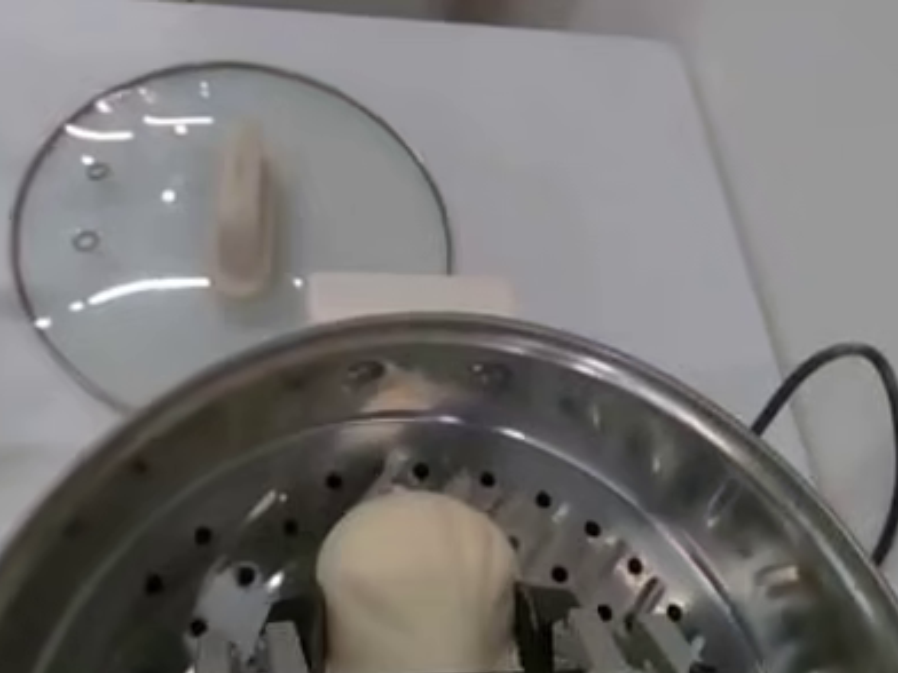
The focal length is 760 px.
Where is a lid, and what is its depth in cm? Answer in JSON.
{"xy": [131, 314], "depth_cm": 45.6}
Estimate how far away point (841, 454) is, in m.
0.468
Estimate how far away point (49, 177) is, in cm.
48.2
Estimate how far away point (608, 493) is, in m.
0.301
